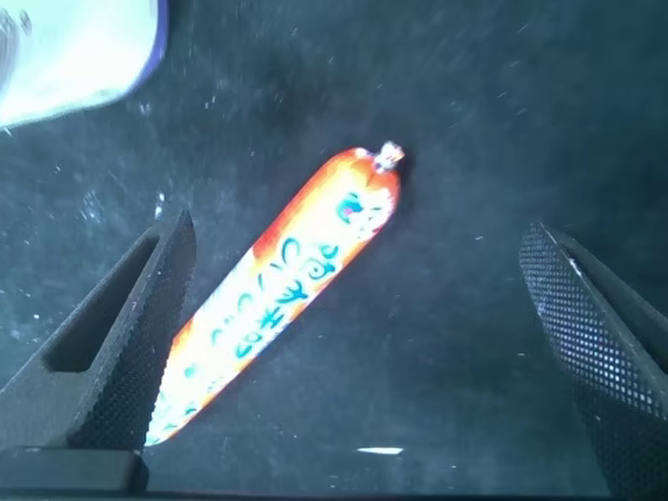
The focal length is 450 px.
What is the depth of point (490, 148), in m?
0.143
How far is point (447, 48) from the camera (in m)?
0.132
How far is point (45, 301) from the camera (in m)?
0.201
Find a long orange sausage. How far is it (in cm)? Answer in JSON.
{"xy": [341, 208], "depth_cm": 13.4}
